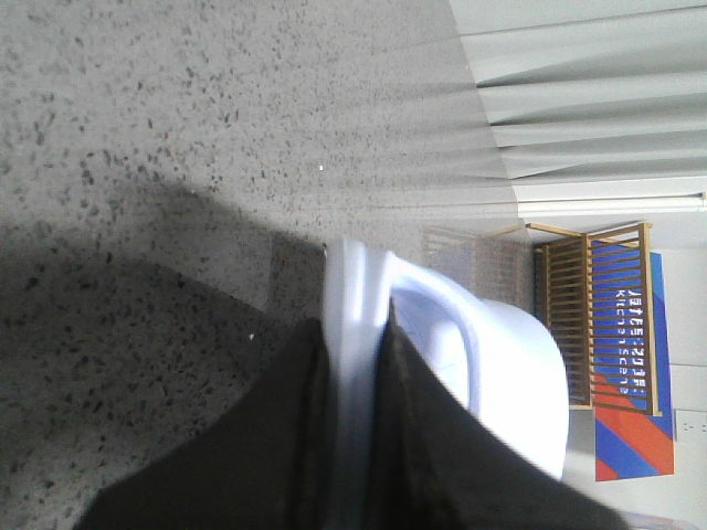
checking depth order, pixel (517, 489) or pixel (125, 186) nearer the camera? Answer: Pixel (517, 489)
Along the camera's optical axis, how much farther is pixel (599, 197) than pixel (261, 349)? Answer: 91.7 centimetres
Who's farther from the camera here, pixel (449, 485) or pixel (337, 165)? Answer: Pixel (337, 165)
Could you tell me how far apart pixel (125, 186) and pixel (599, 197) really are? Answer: 113.0 centimetres
